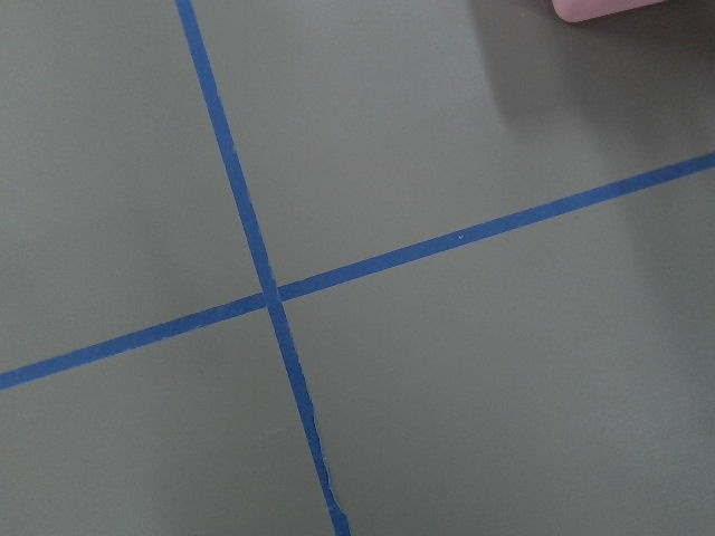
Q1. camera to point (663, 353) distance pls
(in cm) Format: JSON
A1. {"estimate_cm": 34.1}

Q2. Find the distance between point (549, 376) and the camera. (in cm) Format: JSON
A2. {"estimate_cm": 33.8}

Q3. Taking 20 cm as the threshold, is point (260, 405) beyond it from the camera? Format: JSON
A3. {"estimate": true}

